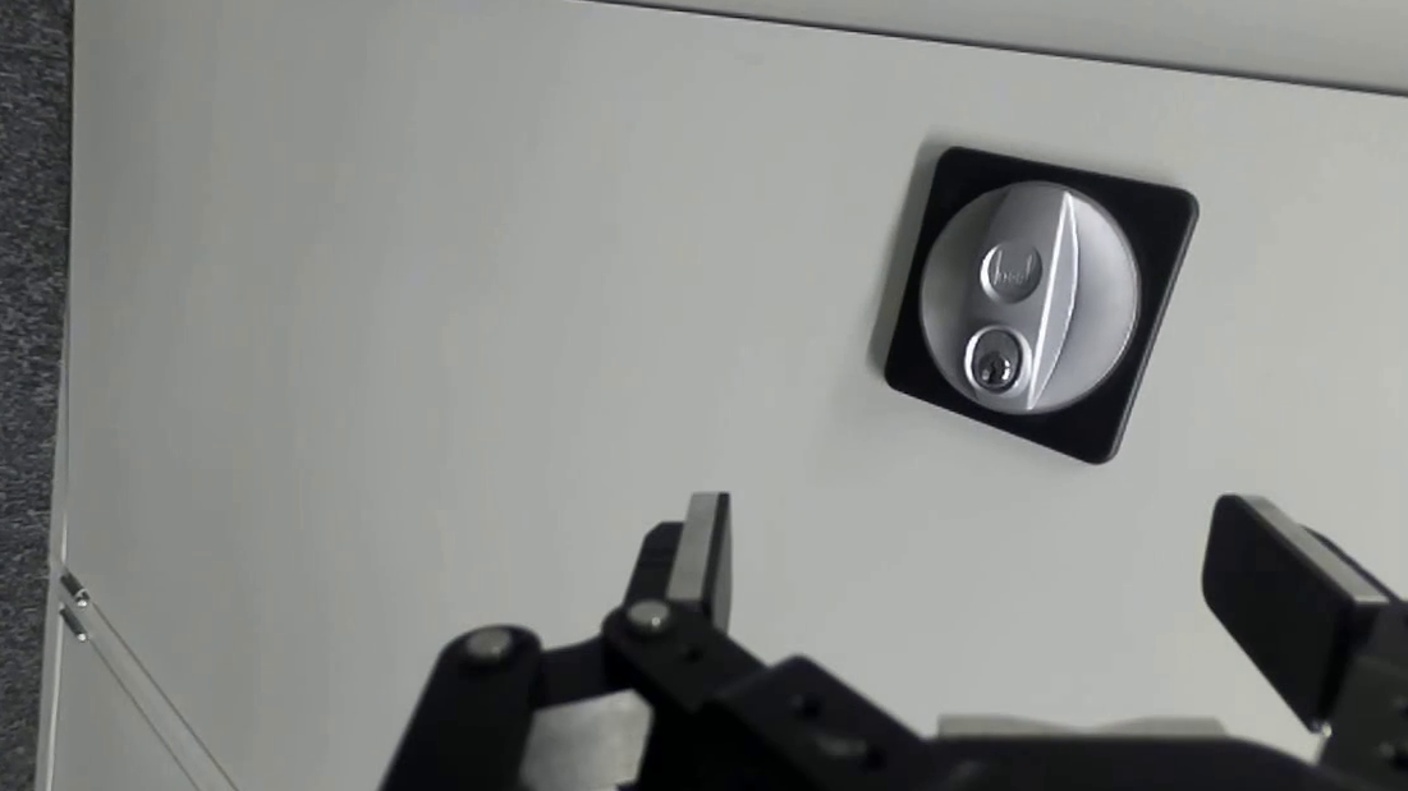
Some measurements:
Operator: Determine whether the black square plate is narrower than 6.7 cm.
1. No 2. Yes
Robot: 1. No
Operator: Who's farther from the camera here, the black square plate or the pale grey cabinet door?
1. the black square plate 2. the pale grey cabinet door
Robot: 2. the pale grey cabinet door
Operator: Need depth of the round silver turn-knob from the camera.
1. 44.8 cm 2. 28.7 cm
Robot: 2. 28.7 cm
